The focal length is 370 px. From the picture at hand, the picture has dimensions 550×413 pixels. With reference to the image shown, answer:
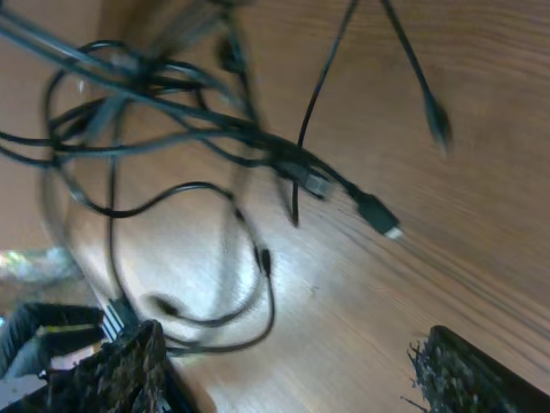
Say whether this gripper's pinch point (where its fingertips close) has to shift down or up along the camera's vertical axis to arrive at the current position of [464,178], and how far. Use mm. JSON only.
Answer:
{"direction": "up", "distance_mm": 55}

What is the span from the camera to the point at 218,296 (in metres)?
0.485

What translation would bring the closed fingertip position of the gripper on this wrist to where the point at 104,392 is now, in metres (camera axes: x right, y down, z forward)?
(-0.036, -0.001, -0.026)

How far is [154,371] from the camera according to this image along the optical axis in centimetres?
9.0

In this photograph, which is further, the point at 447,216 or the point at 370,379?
the point at 370,379

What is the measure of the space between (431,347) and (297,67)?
0.357m

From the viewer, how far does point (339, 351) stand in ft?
1.128

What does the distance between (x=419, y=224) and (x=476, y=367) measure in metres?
0.237

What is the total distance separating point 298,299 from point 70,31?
0.768 meters

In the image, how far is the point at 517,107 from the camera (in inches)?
9.55

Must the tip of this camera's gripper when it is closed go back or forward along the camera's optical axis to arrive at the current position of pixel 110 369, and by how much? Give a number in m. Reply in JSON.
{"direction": "back", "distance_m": 0.024}

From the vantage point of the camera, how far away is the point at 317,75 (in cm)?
37.4

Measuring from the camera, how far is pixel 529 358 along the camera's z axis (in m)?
0.233

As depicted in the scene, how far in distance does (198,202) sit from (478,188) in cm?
36.4

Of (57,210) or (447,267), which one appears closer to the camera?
(447,267)

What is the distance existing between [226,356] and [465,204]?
343mm

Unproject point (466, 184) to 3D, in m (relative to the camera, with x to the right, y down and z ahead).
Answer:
(0.142, -0.017, 0.265)

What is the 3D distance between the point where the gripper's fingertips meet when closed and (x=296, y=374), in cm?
32.0

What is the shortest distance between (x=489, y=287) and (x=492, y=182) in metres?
0.074

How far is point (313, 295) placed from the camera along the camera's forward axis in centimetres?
36.9

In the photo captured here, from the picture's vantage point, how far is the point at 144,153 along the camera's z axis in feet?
2.122

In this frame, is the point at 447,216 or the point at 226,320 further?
the point at 226,320

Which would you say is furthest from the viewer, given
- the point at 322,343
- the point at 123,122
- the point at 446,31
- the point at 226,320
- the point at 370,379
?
the point at 123,122

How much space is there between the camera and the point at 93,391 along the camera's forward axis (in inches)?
2.55

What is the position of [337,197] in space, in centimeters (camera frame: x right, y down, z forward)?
(6.0, -0.8, 35.1)

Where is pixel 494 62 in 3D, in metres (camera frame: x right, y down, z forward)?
(0.157, -0.103, 0.254)

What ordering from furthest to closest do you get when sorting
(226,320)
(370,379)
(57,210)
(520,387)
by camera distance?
1. (57,210)
2. (226,320)
3. (370,379)
4. (520,387)
